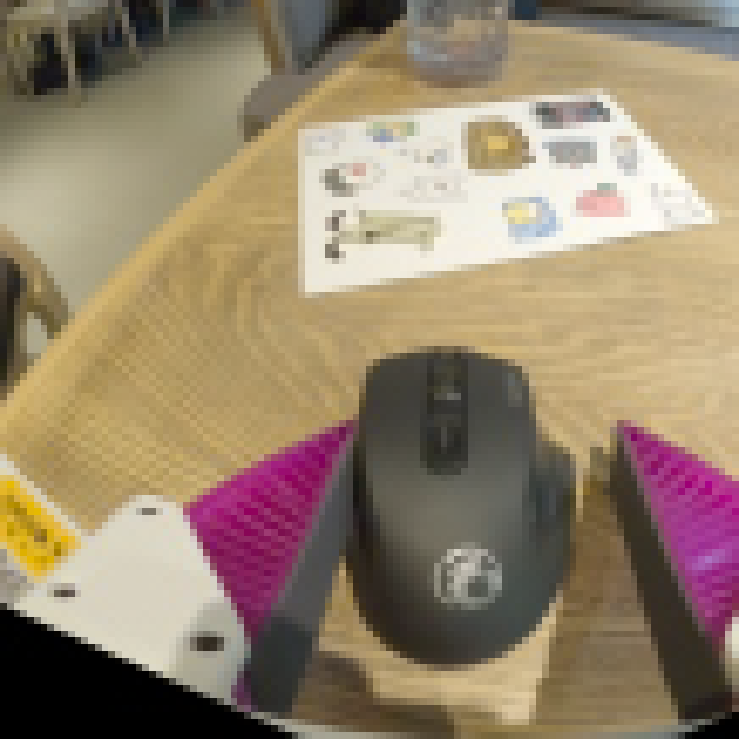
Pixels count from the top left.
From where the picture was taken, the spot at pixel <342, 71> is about four hundred twenty-eight millimetres away.
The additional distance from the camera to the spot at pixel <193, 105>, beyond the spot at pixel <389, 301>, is one thousand eight hundred thirty millimetres.
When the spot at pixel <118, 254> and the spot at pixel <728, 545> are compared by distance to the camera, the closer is the spot at pixel <728, 545>.
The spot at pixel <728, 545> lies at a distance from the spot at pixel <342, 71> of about four hundred thirty-seven millimetres.
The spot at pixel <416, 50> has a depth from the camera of three hundred eighty-five millimetres.
